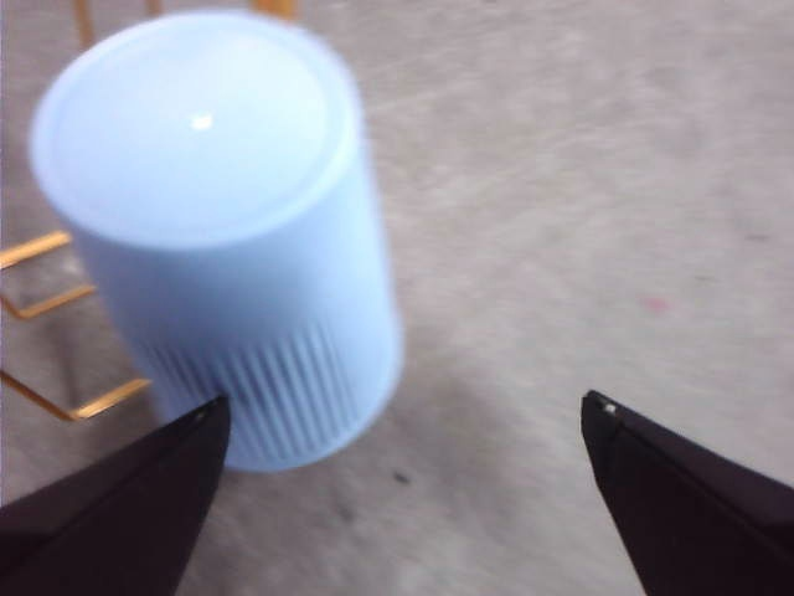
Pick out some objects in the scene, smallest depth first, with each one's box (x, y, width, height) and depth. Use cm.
light blue cylinder: [31, 11, 371, 460]; 9.6 cm
gold wire rack: [0, 0, 295, 422]; 25.1 cm

